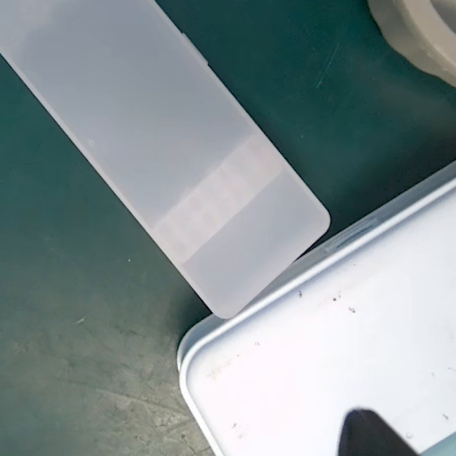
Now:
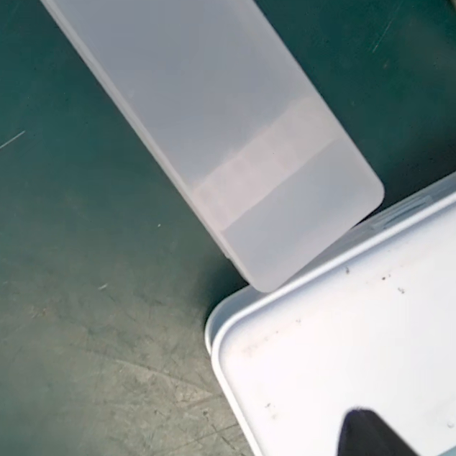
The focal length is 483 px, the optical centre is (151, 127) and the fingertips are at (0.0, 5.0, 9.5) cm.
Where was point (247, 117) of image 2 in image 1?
[200, 157]
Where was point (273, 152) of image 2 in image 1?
[226, 187]
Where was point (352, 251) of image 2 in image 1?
[304, 275]
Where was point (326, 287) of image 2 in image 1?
[281, 310]
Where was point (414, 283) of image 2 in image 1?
[364, 301]
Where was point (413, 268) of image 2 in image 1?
[362, 288]
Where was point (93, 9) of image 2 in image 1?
[53, 69]
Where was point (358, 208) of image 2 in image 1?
[305, 236]
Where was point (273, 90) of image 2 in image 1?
[221, 131]
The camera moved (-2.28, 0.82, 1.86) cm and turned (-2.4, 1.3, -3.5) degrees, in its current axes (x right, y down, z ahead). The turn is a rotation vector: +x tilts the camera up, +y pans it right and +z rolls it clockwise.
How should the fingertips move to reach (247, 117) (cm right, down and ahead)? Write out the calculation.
In image 1: (200, 157)
Lens distortion: small
With the camera's turn undone = (200, 157) rotated by (2.4, -1.3, 3.5) degrees = (188, 139)
Parallax in x = 188 - 247 = -59 px
Pixels from centre = 188 - 151 = 37 px
Depth = (focal length * move right - pixels from centre * move ahead) / parallax = (483 * (-2.28) - 37 * 1.86) / (-59) = (-1101.24 - 68.82) / (-59) = -1170.06 / (-59) = 19.8 cm
Right of the camera = (x - centre x) * depth / focal length = (247 - 151) * 19.8 / 483 = 3.9 cm
Down from the camera = (y - centre y) * depth / focal length = (117 - 127) * 19.8 / 483 = -0.4 cm
Offset = (right, down, depth) - fingertips = (3.9, -0.4, 19.8) - (0.0, 5.0, 9.5) = (3.9, -5.4, 10.3) cm
Between the fingers? no
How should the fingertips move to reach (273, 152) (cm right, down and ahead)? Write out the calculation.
In image 1: (226, 187)
Lens distortion: small
With the camera's turn undone = (226, 187) rotated by (2.4, -1.3, 3.5) degrees = (211, 170)
Parallax in x = 211 - 273 = -62 px
Pixels from centre = 211 - 151 = 60 px
Depth = (focal length * move right - pixels from centre * move ahead) / parallax = (483 * (-2.28) - 60 * 1.86) / (-62) = (-1101.24 - 111.6) / (-62) = -1212.84 / (-62) = 19.6 cm
Right of the camera = (x - centre x) * depth / focal length = (273 - 151) * 19.6 / 483 = 5.0 cm
Down from the camera = (y - centre y) * depth / focal length = (152 - 127) * 19.6 / 483 = 1.0 cm
Offset = (right, down, depth) - fingertips = (5.0, 1.0, 19.6) - (0.0, 5.0, 9.5) = (5.0, -4.0, 10.1) cm
Between the fingers? no
